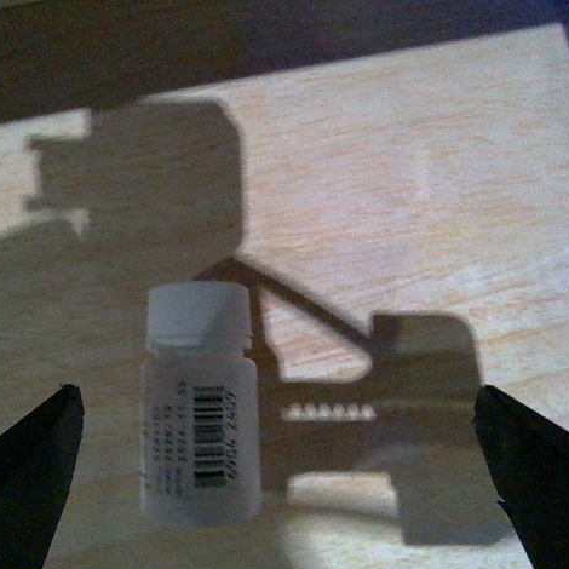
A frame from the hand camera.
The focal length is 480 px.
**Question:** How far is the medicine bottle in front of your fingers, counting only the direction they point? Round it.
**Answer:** about 0.01 m

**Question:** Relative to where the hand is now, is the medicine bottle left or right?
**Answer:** left

